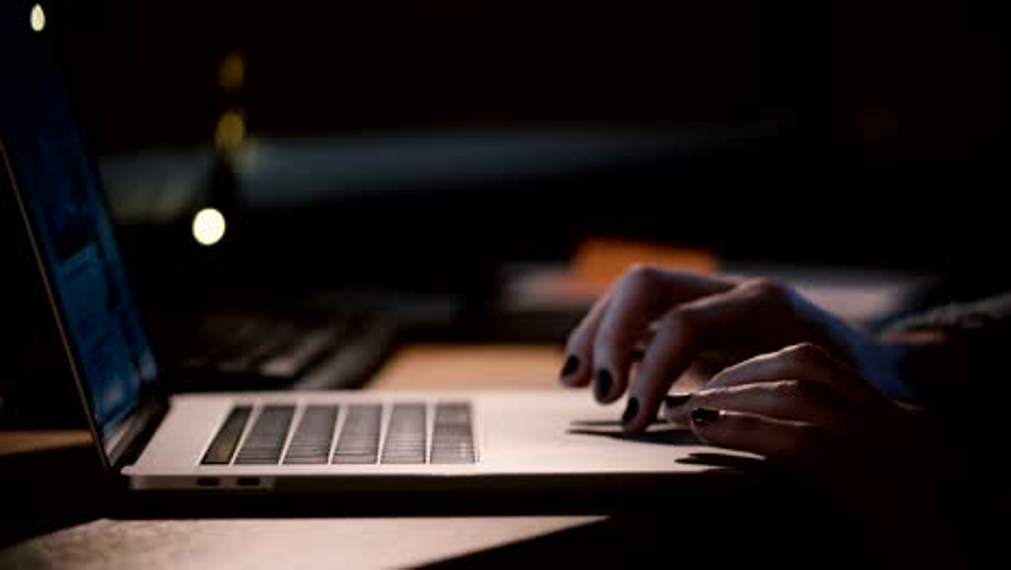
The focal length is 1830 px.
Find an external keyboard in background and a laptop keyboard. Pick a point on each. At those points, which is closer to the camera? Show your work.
External keyboard in background: pixel (273, 348), depth ≈ 95.9 cm
Laptop keyboard: pixel (346, 435), depth ≈ 76.7 cm
Compare the depths: 76.7 < 95.9
Answer: laptop keyboard
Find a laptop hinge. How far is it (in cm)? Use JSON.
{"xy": [135, 430], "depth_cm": 76.3}
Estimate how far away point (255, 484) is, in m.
0.71
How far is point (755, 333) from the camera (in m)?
0.89
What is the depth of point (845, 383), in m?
0.75
